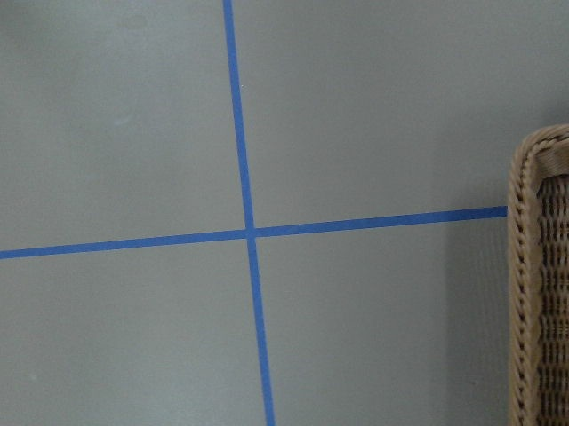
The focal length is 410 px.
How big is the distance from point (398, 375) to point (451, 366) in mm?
48

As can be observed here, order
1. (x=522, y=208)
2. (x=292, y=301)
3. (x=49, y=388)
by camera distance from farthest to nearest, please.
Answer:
(x=49, y=388)
(x=292, y=301)
(x=522, y=208)

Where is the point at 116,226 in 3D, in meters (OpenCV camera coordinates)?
(-0.195, 0.014, 0.481)

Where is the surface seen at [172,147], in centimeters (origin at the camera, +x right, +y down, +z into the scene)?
(-12.6, -7.5, 46.2)

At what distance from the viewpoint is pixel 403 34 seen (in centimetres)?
39.6

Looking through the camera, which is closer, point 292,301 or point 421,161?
point 421,161

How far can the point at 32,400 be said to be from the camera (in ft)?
1.695

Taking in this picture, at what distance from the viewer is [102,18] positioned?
0.484 meters

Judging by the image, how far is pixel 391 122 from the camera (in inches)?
15.61

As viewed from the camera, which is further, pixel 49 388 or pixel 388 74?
pixel 49 388

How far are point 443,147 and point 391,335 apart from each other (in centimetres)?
18.4

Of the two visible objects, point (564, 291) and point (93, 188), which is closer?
point (564, 291)

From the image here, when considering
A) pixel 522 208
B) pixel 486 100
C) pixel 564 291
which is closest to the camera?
pixel 522 208

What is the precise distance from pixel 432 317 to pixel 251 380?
199 millimetres

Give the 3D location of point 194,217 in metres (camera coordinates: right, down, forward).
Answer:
(-0.100, 0.003, 0.455)

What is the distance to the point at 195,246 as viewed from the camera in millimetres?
456

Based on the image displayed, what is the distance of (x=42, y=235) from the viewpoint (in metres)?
0.510

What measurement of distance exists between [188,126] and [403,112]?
0.227 metres

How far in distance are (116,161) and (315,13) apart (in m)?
0.276

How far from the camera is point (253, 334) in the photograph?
17.26 inches

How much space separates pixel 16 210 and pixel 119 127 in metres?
0.181

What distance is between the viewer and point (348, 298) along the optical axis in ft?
1.336

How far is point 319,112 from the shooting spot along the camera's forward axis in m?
0.417
